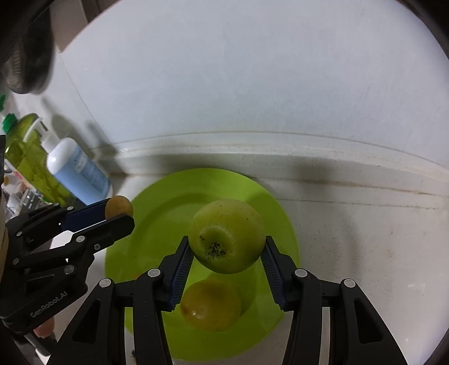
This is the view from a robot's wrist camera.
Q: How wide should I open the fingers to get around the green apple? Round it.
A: 5 cm
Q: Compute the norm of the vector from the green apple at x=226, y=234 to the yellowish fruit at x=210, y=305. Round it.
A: 6 cm
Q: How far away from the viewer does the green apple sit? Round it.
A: 9 cm
